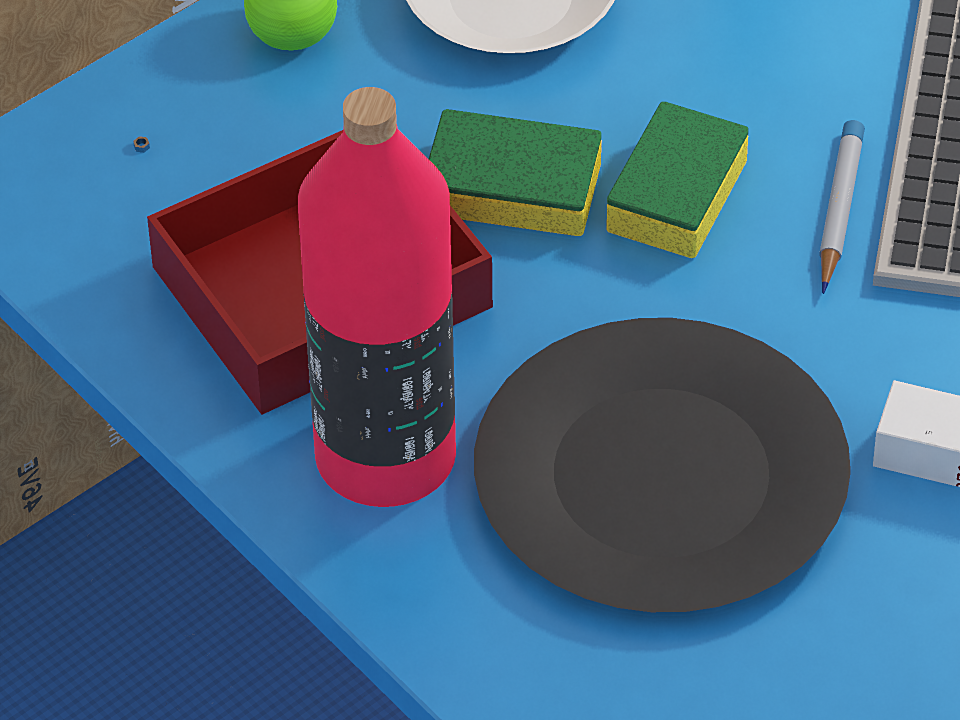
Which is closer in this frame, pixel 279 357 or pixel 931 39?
pixel 279 357

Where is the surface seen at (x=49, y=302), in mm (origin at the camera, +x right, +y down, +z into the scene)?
(-277, -37, 2580)

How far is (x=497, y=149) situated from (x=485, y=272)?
0.112 metres

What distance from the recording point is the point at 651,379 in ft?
8.285

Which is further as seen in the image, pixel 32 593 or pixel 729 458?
pixel 32 593

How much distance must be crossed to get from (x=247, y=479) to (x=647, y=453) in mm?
248

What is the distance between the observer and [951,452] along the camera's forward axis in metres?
2.452

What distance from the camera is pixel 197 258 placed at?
2.599m

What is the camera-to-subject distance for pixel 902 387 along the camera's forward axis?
8.142 ft

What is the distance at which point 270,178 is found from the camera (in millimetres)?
2594

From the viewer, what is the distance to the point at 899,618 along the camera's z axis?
241.1 centimetres

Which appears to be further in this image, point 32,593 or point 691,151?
point 32,593

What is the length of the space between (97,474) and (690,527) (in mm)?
1051

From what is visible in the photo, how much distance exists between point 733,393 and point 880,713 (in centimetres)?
25.1

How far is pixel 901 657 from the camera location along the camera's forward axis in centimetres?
239.3

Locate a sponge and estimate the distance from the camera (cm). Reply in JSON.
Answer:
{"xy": [518, 170], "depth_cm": 260.7}

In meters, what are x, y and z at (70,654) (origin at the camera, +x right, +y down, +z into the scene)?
(-0.336, 0.242, 3.294)

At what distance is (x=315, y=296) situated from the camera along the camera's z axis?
7.694ft
